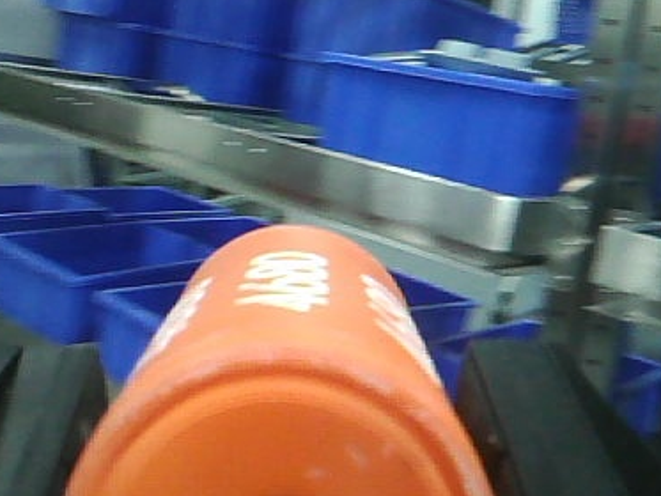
> Determine the distance from point column 433, row 163 to point column 544, row 158. In metres, please. Format: JSON
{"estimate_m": 0.139}
> From where this photo was taken, how far away is point column 433, row 163? In metres, please. Format: JSON
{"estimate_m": 1.112}
> So how far away from us is point column 491, row 254 in this picture? In metres, please. Format: JSON
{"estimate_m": 1.096}
